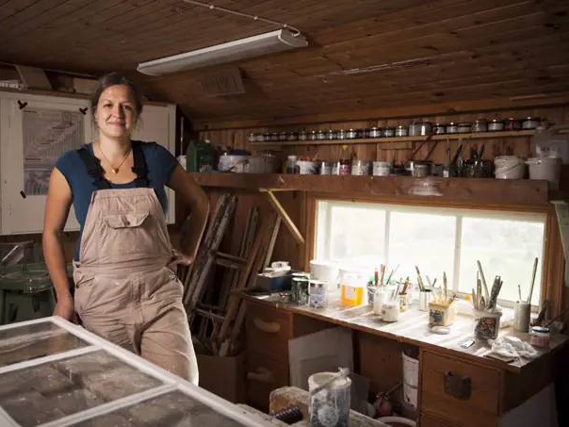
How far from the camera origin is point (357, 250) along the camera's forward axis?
3867 mm

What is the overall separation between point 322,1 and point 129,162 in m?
1.07

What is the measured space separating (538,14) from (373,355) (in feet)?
7.34

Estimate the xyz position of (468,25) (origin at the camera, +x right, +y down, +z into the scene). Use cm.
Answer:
(79, -80, 243)

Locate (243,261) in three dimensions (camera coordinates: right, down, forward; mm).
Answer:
(-309, 362, 4244)

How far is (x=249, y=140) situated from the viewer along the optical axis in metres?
4.30

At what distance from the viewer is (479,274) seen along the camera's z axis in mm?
3006

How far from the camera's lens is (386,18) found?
2552 mm

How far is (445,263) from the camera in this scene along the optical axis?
3432mm

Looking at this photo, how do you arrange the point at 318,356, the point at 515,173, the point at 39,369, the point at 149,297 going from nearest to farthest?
the point at 39,369 < the point at 149,297 < the point at 515,173 < the point at 318,356

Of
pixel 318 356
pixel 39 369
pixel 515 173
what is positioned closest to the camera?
pixel 39 369

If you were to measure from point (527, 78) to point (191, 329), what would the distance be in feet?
9.85

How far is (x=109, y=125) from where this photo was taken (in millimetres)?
2020

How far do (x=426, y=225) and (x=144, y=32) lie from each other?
6.57 ft

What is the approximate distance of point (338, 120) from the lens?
3704mm

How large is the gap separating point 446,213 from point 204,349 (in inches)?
75.4

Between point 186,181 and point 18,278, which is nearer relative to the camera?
point 186,181

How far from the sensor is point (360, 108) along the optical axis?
139 inches

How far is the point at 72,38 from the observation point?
10.7ft

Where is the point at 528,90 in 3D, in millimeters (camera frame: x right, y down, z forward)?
(1204, -603, 2804)

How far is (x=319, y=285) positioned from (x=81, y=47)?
207 cm

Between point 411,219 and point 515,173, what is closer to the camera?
point 515,173

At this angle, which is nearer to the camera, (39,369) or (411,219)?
(39,369)
